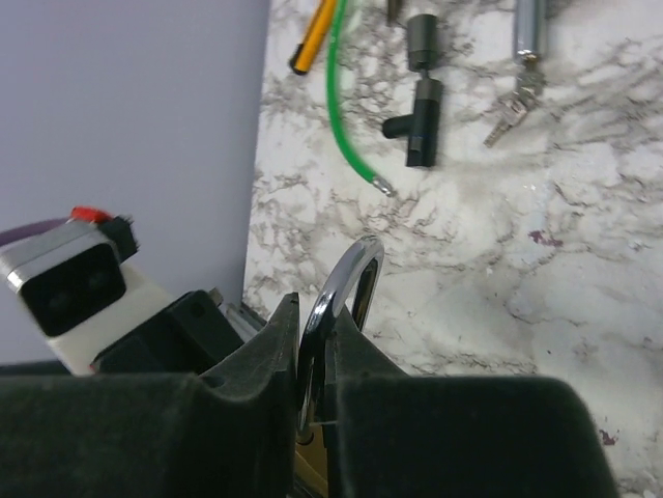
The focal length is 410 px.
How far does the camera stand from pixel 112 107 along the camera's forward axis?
614mm

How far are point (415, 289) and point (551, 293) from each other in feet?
0.42

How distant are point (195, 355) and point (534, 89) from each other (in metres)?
0.28

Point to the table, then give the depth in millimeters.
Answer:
(518, 258), 300 millimeters

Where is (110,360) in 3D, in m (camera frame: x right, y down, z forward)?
(-0.100, 0.048, 0.179)

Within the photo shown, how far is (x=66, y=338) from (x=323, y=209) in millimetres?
362

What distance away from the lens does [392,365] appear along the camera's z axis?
0.281 feet

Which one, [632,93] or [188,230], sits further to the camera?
[188,230]

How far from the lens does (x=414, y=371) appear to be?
1.266ft

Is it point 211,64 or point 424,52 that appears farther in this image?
point 211,64

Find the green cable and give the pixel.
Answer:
[336, 103]

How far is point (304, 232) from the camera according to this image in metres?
0.56

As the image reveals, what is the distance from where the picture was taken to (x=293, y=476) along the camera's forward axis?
0.11 meters

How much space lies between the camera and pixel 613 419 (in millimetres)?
246

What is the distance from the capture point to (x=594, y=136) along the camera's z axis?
10.18 inches

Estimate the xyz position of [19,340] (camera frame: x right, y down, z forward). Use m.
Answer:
(-0.477, 0.134, 0.606)

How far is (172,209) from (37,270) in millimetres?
554

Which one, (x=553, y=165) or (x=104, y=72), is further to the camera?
(x=104, y=72)

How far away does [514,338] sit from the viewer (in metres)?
0.30
